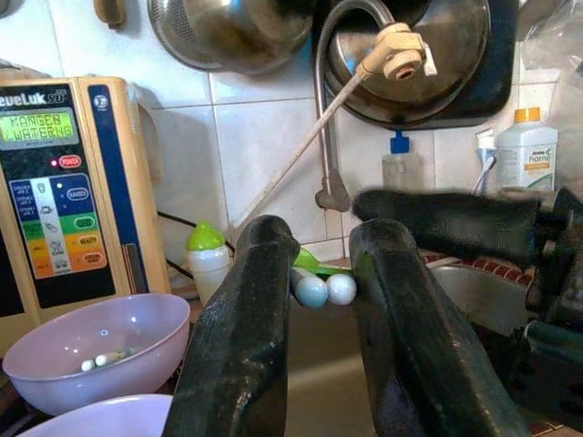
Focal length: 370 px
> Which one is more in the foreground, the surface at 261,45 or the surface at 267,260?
the surface at 267,260
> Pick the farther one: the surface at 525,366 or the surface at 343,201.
the surface at 343,201
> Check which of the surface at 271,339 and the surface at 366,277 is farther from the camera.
the surface at 366,277
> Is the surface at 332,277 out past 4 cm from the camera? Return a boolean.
true
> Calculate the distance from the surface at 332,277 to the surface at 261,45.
about 45.0 cm
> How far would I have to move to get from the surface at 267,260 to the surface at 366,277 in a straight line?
about 2.3 cm
